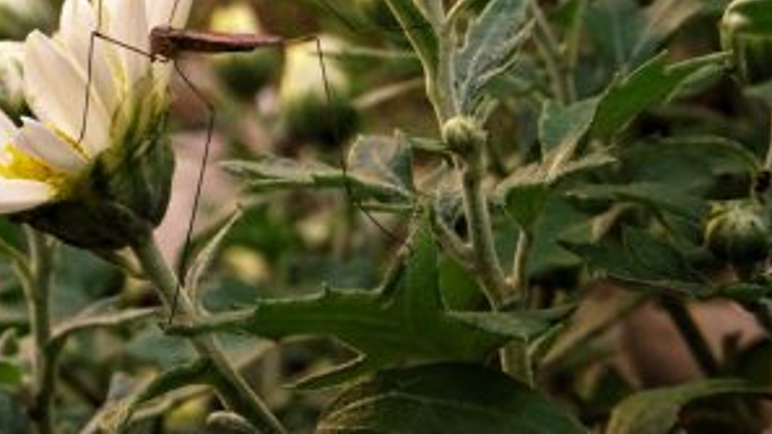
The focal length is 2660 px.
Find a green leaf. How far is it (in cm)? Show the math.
Pixel: (380, 318)
Endpoints: (232, 320), (502, 339)
Span in pixels = sqrt((502 - 232)^2 + (339 - 320)^2) = 271 px
Real span ≈ 2.5 cm
Distance = focal length * real span / span in pixels = 2660 * 2.5 / 271 = 24.5 cm
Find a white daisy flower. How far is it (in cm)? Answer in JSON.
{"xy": [55, 97], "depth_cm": 25.7}
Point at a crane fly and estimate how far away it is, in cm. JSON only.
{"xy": [219, 42], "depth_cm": 27.0}
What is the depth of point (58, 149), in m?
0.251
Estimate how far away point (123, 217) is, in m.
0.256
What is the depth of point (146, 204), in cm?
25.8
